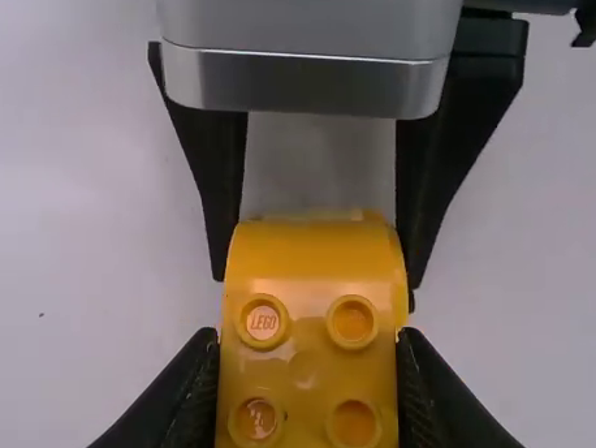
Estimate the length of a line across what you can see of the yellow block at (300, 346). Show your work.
Physical size ≈ 3.1 cm
Endpoints: (221, 343), (396, 351)
Size in pixels = √((396 − 221)² + (351 − 343)²) = 175 px
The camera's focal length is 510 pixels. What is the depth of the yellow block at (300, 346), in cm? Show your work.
Distance = focal length × physical size ÷ size in pixels = 510 × 3.1 ÷ 175 = 9.0 cm
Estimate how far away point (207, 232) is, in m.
0.157
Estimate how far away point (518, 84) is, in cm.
12.4
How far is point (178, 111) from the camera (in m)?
0.133
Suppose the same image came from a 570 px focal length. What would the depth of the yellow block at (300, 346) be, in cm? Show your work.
Distance = focal length × physical size ÷ size in pixels = 570 × 3.1 ÷ 175 = 10.1 cm
